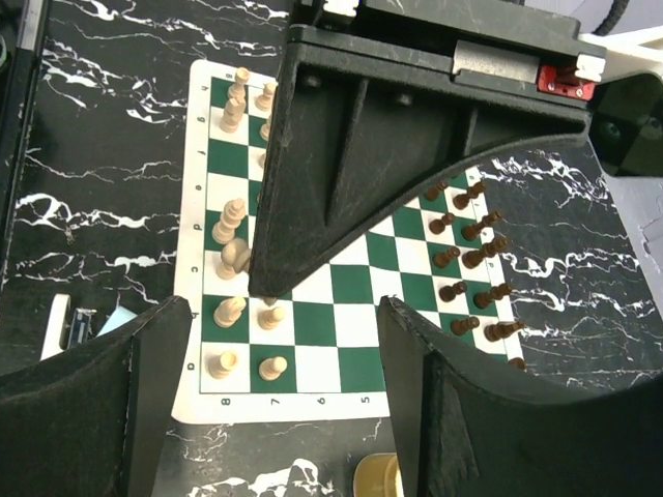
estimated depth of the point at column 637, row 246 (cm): 62
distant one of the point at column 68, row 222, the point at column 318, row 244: point at column 68, row 222
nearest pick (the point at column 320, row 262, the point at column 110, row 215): point at column 320, row 262
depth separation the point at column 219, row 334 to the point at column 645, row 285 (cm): 26
